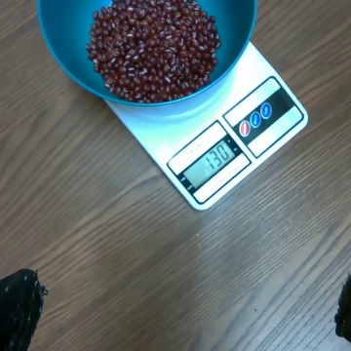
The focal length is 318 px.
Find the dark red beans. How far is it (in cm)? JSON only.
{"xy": [154, 47], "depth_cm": 28.0}
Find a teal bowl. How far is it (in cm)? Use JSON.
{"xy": [68, 49], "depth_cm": 26.2}
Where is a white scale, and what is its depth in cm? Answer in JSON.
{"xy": [166, 132], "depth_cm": 31.0}
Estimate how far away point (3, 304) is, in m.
0.078
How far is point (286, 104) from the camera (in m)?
0.322
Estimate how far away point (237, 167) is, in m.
0.318
